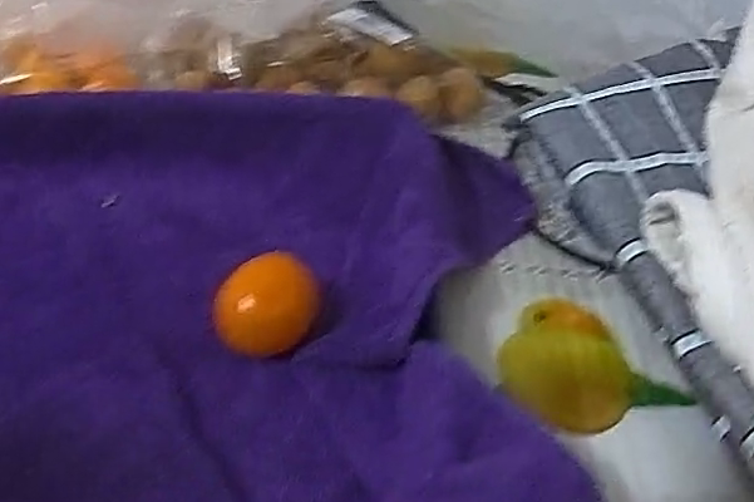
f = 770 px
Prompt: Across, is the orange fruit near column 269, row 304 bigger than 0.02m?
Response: Yes.

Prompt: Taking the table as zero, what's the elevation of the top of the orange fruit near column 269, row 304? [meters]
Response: About 0.033m.

